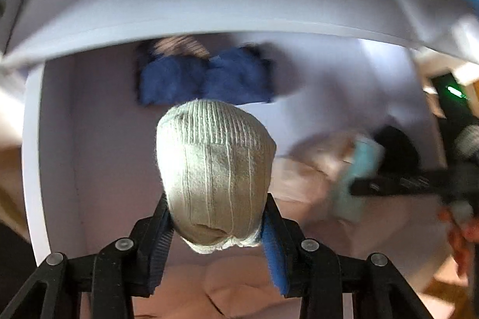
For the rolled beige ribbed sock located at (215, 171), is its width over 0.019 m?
Yes
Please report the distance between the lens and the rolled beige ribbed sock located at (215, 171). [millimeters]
92
